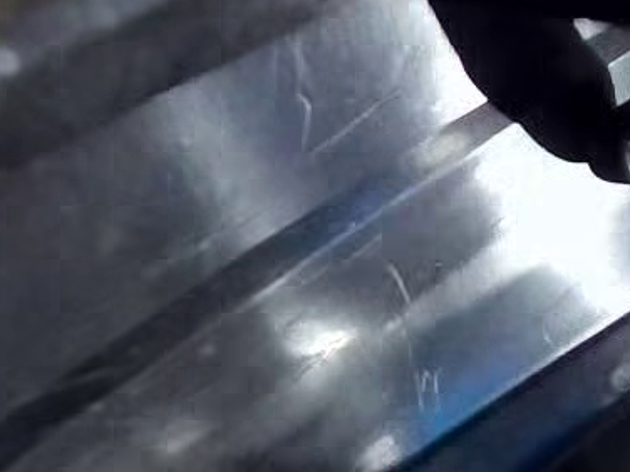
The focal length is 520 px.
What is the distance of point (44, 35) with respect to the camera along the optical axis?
59 mm

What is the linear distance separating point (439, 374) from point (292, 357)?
4.4cm

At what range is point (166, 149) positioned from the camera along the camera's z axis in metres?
0.081

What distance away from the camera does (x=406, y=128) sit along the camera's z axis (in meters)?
0.097

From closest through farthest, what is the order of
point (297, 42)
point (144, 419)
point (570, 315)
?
point (297, 42)
point (144, 419)
point (570, 315)

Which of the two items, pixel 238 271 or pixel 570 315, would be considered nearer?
pixel 238 271

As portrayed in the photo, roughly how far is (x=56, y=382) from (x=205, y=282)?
0.094 ft

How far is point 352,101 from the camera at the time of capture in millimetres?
90

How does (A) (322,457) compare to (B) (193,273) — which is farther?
(A) (322,457)

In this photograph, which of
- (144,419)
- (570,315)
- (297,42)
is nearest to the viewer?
(297,42)

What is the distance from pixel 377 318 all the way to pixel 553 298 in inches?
2.28

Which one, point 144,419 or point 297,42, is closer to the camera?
point 297,42

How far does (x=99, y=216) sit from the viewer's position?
8.4 centimetres

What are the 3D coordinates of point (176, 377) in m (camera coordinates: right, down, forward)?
(-0.025, 0.027, 0.106)

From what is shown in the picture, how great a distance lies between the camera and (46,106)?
6.7 centimetres

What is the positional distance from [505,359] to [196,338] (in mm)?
88

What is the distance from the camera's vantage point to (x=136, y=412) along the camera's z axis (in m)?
0.106

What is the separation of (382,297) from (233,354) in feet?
0.107

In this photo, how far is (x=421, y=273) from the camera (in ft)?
0.378

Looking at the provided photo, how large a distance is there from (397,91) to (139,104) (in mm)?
42

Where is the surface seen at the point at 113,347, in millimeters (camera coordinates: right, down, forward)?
(-34, 19, 98)

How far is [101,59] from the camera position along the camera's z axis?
2.53 inches

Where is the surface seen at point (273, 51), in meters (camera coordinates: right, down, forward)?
(-0.006, -0.028, 0.079)
